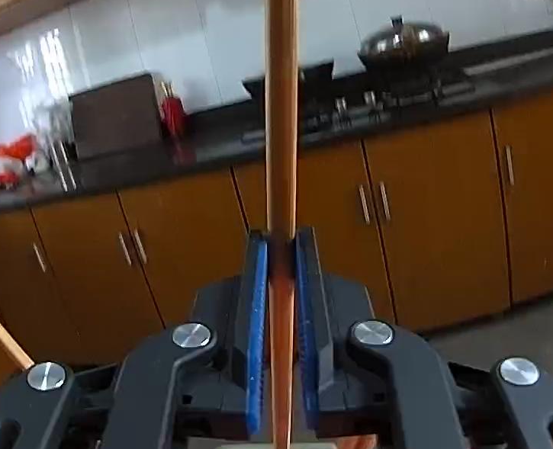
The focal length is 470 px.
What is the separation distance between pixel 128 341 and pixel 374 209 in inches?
38.92

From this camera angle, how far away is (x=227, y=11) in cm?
171.6

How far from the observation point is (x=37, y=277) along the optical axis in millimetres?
1597

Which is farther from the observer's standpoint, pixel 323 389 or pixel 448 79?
pixel 448 79

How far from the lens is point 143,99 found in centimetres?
183.2

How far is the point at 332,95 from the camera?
1508mm

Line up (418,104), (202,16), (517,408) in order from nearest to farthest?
(517,408), (418,104), (202,16)

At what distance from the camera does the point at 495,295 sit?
54.90 inches

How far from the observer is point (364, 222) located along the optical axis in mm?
1350

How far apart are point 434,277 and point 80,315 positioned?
4.033ft

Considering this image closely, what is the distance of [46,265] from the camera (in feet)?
5.15

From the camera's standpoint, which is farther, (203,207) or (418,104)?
(203,207)

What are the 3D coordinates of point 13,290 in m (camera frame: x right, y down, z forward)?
(-1.024, 0.304, 1.647)

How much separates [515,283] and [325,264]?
0.62 metres

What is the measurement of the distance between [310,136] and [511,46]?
0.99m

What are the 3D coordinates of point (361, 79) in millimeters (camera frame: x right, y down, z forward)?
(303, -509, 1599)

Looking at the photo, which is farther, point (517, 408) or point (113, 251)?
point (113, 251)

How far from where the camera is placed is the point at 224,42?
1760 mm

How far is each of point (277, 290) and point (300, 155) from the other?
1.20 meters

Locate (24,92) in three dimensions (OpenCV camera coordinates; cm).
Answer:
(-121.6, -57.9, 196.8)

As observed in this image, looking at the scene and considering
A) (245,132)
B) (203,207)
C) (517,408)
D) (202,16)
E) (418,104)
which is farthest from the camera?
(202,16)

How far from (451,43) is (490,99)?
59.2 cm

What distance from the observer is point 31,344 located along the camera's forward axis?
1.74 meters
